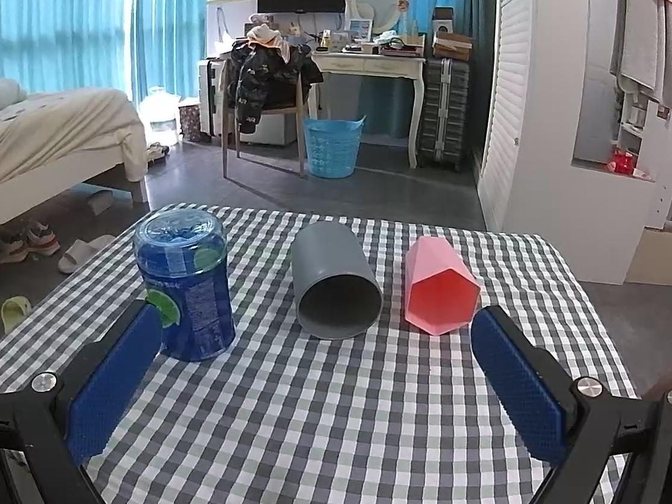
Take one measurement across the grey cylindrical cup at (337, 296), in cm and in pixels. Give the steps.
Actual size ~ 11.3 cm
Edges: (331, 221), (341, 340)
Size in the image = sqrt((341 - 331)**2 + (340 - 221)**2) = 119 px
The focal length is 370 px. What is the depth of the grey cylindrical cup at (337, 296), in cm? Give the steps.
Distance from the camera = focal length * actual size / size in the image = 370 * 11.3 / 119 = 35.1 cm
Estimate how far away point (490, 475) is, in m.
0.17
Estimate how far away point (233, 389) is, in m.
0.25
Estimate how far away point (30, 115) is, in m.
1.09
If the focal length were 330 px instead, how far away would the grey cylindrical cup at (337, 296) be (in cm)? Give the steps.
Distance from the camera = focal length * actual size / size in the image = 330 * 11.3 / 119 = 31.3 cm
